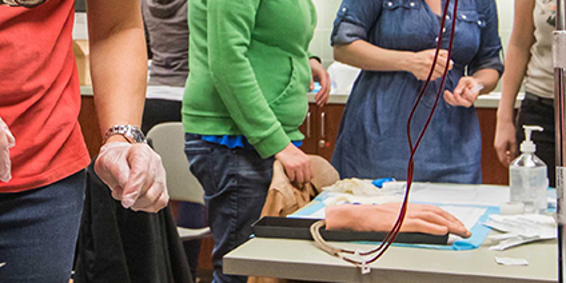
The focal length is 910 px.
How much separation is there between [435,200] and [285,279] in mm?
559

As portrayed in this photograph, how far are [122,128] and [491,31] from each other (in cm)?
169

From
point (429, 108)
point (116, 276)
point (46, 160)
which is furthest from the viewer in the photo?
point (429, 108)

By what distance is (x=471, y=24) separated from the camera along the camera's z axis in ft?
8.58

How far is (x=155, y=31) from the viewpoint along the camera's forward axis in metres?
3.79

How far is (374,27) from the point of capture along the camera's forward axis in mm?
2595

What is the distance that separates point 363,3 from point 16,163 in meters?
1.59

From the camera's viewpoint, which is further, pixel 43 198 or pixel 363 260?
pixel 363 260

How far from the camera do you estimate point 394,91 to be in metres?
2.53

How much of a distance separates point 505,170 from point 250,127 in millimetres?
1978

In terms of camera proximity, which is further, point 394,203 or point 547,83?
point 547,83

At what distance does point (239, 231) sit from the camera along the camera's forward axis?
7.34 feet

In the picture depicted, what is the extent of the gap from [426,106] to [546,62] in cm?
35

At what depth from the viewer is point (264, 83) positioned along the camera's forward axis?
229 centimetres

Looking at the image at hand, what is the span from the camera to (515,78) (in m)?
2.74

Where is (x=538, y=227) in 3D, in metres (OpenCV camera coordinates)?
(0.47, 0.16, 1.76)

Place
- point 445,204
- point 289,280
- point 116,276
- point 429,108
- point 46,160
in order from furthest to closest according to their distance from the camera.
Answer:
1. point 429,108
2. point 445,204
3. point 289,280
4. point 116,276
5. point 46,160

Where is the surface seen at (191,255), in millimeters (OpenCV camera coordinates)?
(-348, 432, 3465)

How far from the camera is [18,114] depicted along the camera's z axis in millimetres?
1141

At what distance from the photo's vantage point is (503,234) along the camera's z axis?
1.74 meters

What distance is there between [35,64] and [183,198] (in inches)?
76.7

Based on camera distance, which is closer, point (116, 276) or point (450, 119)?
point (116, 276)

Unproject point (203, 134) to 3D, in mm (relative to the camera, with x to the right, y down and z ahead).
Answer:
(-198, -18, 2267)
